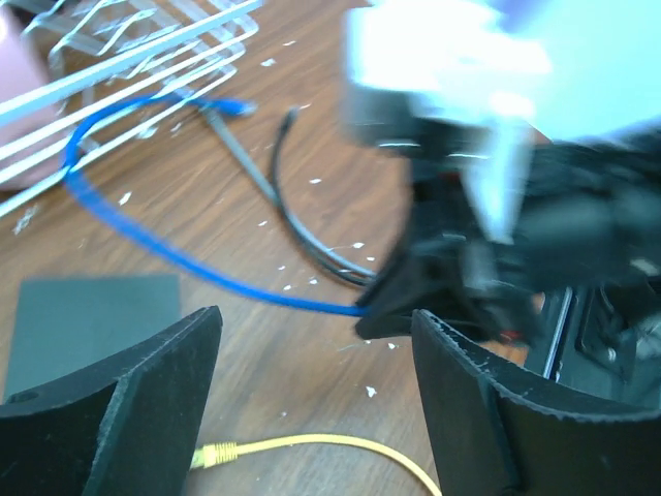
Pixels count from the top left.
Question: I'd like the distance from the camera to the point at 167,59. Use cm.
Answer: 41.6 centimeters

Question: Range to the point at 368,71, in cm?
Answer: 9.6 centimeters

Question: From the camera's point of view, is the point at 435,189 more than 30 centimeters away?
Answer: Nope

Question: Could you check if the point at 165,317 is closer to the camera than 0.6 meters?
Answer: Yep

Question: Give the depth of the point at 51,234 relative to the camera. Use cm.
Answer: 31.1 centimeters

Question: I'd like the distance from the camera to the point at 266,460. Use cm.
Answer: 28.9 centimeters

